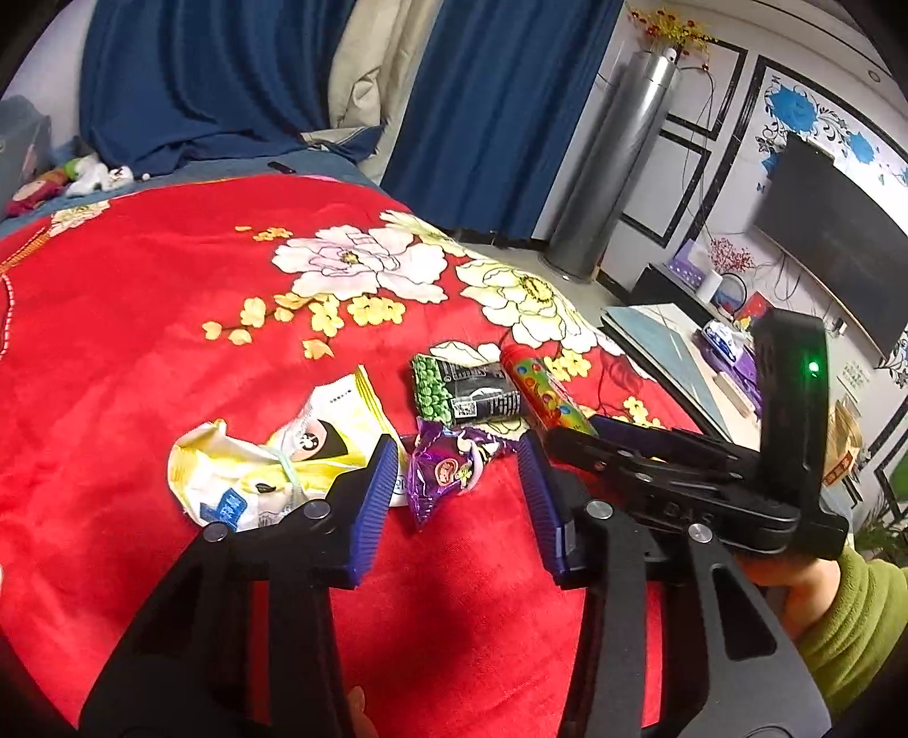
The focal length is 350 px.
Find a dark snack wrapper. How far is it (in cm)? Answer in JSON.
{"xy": [452, 393], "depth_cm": 21.1}
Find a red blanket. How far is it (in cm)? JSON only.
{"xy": [458, 636], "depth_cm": 10.9}
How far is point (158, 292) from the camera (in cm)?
18.5
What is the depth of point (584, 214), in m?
2.079
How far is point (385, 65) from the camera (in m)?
1.067
